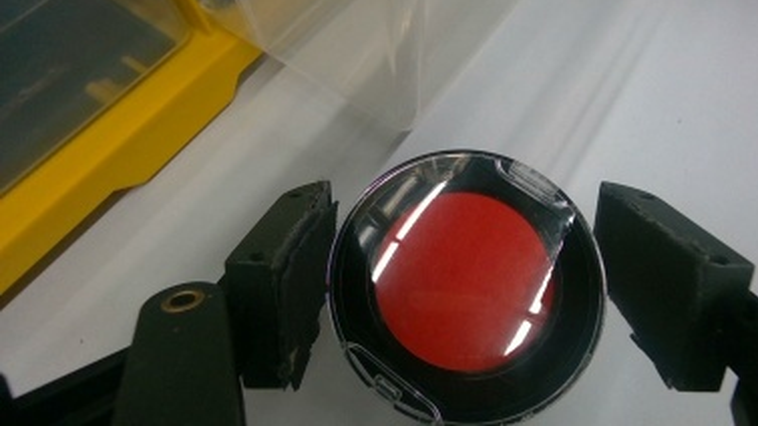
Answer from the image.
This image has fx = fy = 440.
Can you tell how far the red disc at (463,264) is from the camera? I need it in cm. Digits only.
8.3
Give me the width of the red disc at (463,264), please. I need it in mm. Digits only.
33
